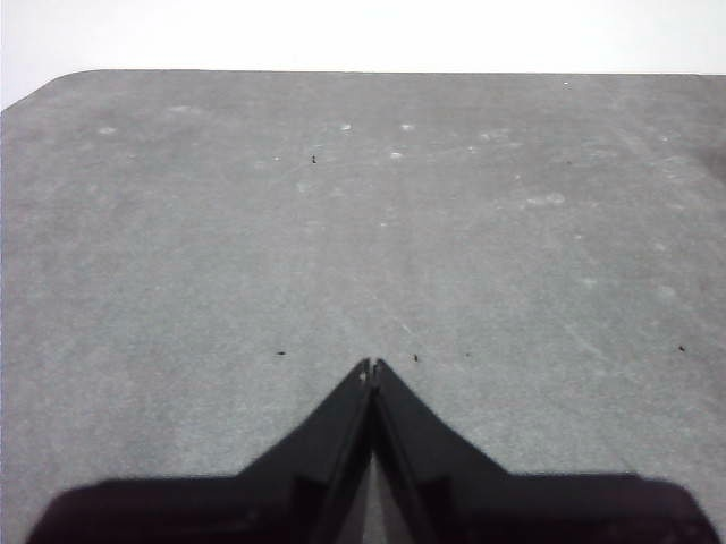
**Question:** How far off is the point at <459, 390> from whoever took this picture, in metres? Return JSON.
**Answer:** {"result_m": 0.259}

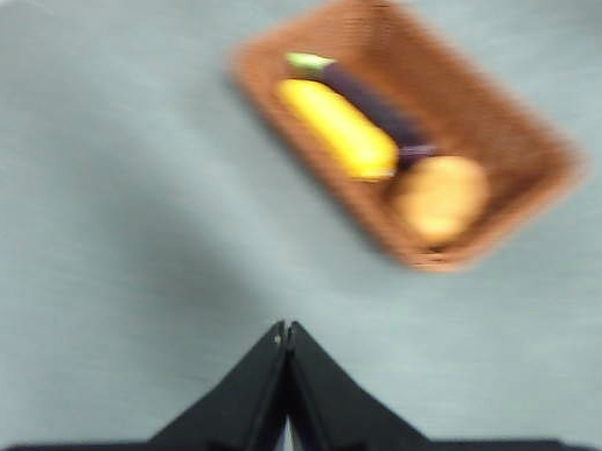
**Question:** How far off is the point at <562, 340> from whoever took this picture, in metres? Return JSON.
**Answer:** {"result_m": 0.458}

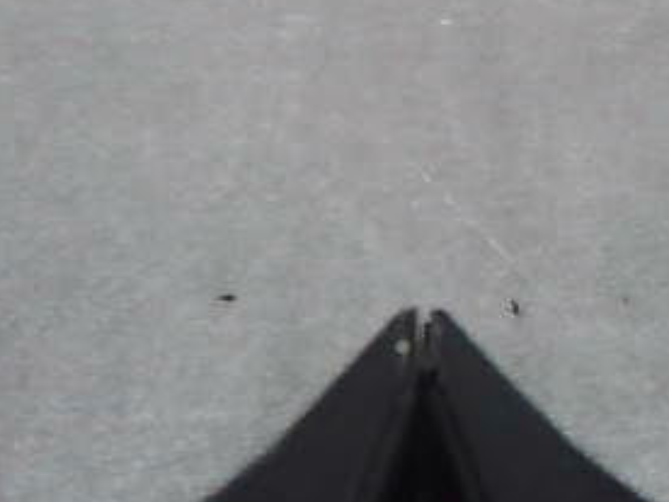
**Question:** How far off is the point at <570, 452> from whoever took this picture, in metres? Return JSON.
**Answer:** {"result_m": 0.097}

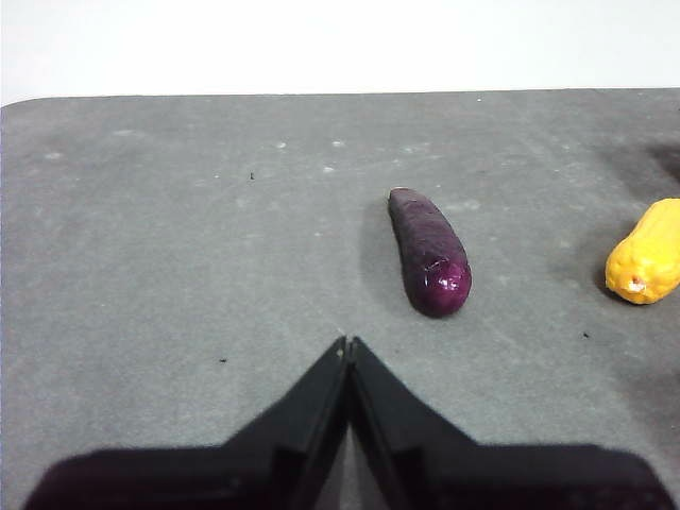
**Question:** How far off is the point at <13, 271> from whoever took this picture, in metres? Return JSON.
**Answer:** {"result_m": 0.345}

